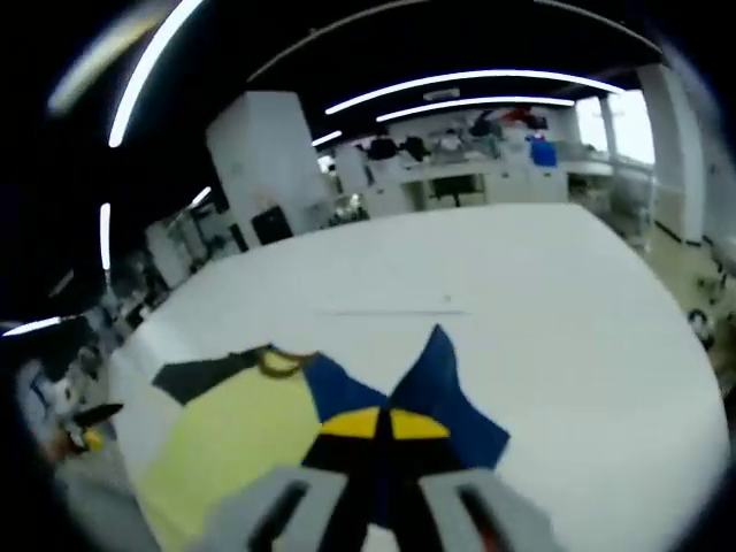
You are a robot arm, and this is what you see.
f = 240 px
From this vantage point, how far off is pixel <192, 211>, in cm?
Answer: 403.5 cm
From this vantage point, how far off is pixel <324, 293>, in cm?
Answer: 55.8 cm
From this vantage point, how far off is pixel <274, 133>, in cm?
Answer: 224.1 cm
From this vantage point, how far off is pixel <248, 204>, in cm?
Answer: 257.1 cm
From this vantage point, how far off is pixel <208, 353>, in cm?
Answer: 48.4 cm
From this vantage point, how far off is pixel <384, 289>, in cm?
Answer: 50.1 cm
